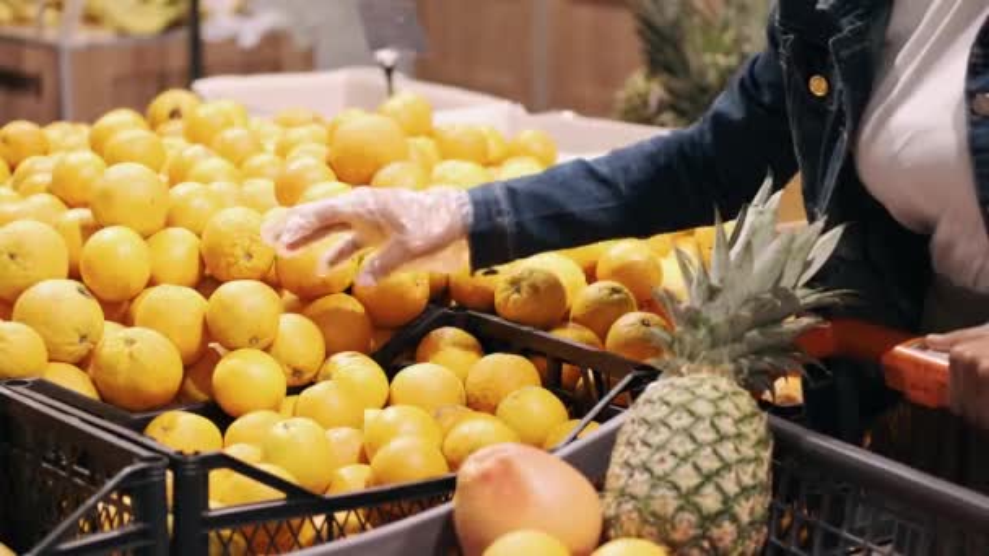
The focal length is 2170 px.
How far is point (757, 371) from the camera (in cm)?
161.1
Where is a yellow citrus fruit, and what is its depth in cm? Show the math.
Pixel: (137, 369)
Edges: (93, 361), (181, 377)
Span in the image = sqrt((181 - 93)^2 + (377 - 361)^2) = 89 px
Physical span ≈ 7.4 cm
Distance = focal length * physical span / span in the image = 2170 * 7.4 / 89 = 180.4 cm
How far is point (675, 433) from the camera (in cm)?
152.5
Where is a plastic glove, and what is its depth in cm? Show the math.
Pixel: (383, 230)
Edges: (262, 230), (469, 230)
Span in the image = 469 - 262 = 207 px
Physical span ≈ 17.3 cm
Distance = focal length * physical span / span in the image = 2170 * 17.3 / 207 = 181.4 cm
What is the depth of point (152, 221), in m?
1.96
